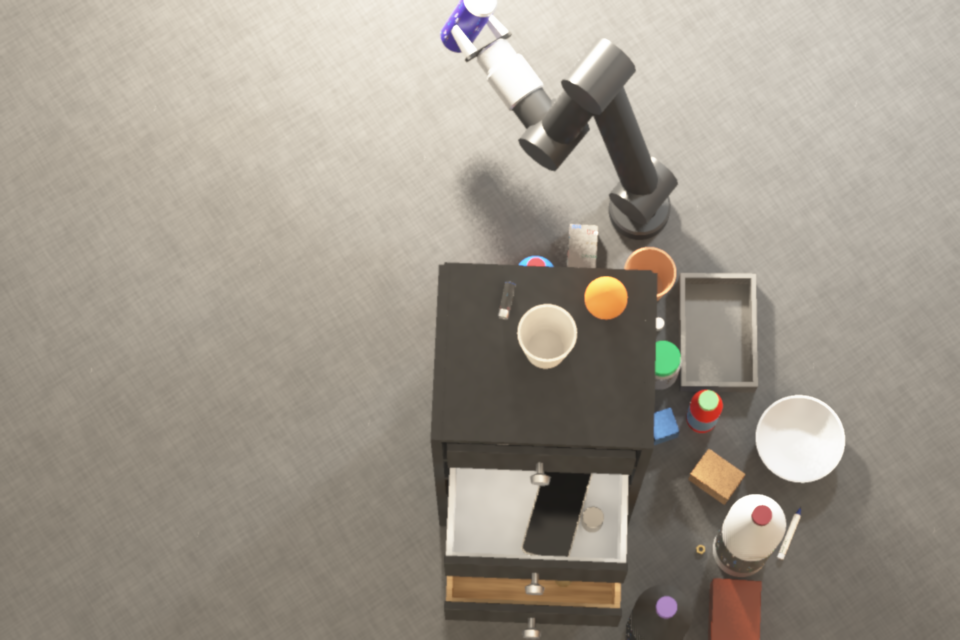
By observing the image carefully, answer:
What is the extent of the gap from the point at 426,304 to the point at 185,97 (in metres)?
0.543

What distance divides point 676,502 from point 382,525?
47.2 centimetres

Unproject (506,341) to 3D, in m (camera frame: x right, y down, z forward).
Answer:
(0.036, 0.029, 3.195)

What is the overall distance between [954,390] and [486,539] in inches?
35.99

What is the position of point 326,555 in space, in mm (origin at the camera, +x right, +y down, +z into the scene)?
(-244, 375, 3781)

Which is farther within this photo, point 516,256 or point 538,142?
point 516,256

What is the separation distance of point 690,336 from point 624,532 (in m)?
0.651

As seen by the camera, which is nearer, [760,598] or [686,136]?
[760,598]

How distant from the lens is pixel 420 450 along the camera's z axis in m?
3.825

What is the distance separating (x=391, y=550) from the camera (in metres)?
3.783

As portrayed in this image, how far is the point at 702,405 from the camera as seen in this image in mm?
3713

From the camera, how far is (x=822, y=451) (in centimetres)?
381.6

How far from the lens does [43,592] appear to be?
3766 millimetres

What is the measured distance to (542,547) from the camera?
3370 mm

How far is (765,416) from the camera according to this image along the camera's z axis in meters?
3.800

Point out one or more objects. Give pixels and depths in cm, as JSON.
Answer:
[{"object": "bottle", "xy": [704, 411], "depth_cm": 373.0}, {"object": "bowl", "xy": [800, 438], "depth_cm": 382.5}]

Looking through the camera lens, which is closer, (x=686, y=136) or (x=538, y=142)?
(x=538, y=142)

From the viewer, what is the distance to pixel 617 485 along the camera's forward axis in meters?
3.401
